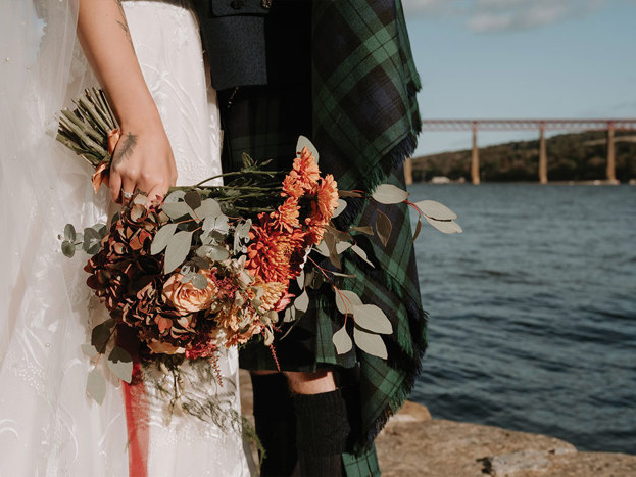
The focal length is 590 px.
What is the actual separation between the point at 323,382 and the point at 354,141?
1.59 ft

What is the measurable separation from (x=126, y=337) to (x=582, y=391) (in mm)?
5108

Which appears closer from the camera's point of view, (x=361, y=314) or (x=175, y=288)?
(x=175, y=288)

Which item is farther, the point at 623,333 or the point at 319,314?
the point at 623,333

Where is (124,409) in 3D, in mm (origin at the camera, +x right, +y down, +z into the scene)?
(-322, 283, 986)

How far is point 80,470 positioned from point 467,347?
5.86m

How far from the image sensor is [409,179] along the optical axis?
5320 centimetres

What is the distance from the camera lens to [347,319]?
115cm

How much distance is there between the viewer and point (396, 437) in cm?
262

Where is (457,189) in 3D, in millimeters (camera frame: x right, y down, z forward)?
(14190, -4970, 59898)

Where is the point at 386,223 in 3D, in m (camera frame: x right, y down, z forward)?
(0.12, -0.03, 1.01)

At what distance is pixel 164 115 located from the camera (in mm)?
1043

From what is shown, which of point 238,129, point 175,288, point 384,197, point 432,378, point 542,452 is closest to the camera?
point 175,288

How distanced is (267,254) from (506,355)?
18.9 feet

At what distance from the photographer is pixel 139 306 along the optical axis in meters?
0.85

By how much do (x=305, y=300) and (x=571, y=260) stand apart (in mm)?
13555

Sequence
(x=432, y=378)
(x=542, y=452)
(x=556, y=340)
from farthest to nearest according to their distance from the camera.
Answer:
(x=556, y=340), (x=432, y=378), (x=542, y=452)

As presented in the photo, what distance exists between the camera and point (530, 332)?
709cm

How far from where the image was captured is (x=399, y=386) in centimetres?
119

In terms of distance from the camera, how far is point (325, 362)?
113 cm

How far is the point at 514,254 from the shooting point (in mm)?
14260

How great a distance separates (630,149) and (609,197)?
20.3 metres
